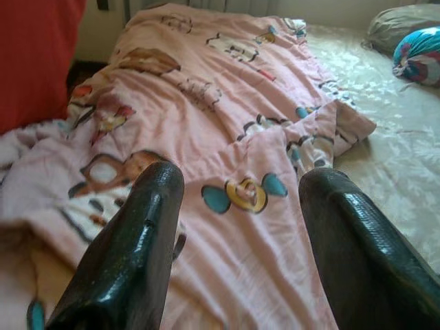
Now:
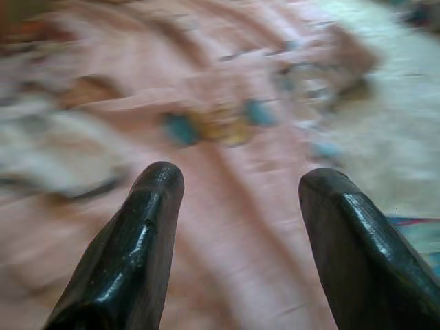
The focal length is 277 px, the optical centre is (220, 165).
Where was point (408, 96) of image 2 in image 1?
[404, 153]
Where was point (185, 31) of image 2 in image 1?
[216, 100]
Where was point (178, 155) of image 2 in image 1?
[216, 219]
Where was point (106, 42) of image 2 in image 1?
[155, 113]
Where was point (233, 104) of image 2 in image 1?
[255, 176]
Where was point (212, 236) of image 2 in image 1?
[242, 285]
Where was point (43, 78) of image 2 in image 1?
[111, 149]
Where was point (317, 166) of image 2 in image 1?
hidden
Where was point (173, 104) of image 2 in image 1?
[211, 177]
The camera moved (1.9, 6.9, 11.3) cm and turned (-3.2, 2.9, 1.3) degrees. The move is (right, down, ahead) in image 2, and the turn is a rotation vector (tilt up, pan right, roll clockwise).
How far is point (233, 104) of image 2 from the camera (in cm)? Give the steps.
In image 1: (255, 176)
Lens distortion: small
With the camera's turn undone = (255, 176) rotated by (3.2, -2.9, -1.3) degrees = (241, 160)
Parallax in y = 160 - 104 = 56 px
Pixels from centre = 160 - 165 = -5 px
Depth = (focal length · move down - pixels from centre · move ahead) / parallax = (277 · 6.9 - (-5) · 11.3) / 56 = (1911.3 - (-56.5)) / 56 = 1967.8 / 56 = 35.1 cm
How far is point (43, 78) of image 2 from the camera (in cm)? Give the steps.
In image 1: (111, 149)
Lens distortion: small
With the camera's turn undone = (111, 149) rotated by (3.2, -2.9, -1.3) degrees = (93, 136)
Parallax in y = 136 - 78 = 58 px
Pixels from centre = 136 - 165 = -29 px
Depth = (focal length · move down - pixels from centre · move ahead) / parallax = (277 · 6.9 - (-29) · 11.3) / 58 = (1911.3 - (-327.7)) / 58 = 2239 / 58 = 38.6 cm
